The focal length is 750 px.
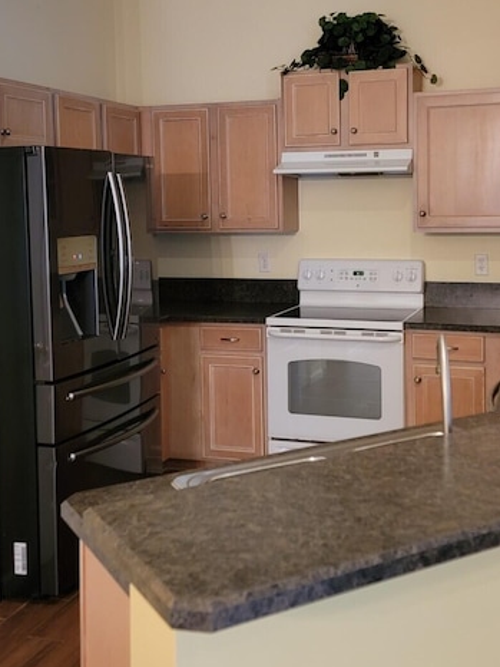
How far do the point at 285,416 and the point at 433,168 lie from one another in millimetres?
1533

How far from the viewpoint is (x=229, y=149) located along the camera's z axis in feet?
13.8

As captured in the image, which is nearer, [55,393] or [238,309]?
[55,393]

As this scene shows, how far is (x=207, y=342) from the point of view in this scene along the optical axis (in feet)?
13.7

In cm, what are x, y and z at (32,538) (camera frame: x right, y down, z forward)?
(-83, 77, 313)

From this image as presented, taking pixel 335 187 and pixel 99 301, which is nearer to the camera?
pixel 99 301

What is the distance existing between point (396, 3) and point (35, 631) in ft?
11.3

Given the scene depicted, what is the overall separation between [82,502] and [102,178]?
7.18ft

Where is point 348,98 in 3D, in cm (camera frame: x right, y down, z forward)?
(52, -126, 384)

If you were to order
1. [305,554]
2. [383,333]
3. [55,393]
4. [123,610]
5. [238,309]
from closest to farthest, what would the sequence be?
[305,554], [123,610], [55,393], [383,333], [238,309]

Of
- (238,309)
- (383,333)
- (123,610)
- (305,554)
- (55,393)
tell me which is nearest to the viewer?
(305,554)

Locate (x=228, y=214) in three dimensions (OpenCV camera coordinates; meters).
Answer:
(-0.12, -0.69, 4.30)

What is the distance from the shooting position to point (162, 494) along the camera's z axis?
4.04 feet

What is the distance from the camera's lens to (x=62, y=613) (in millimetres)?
3060

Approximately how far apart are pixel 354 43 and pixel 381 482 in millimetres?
3168

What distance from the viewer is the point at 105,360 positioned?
131 inches

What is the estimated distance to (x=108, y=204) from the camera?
3.24 meters

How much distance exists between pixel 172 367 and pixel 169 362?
36 mm

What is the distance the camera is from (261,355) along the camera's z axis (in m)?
4.09

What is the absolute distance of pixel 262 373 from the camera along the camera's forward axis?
162 inches

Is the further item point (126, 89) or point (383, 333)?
point (126, 89)

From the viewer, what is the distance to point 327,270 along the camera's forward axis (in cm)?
433

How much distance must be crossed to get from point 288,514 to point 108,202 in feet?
7.76
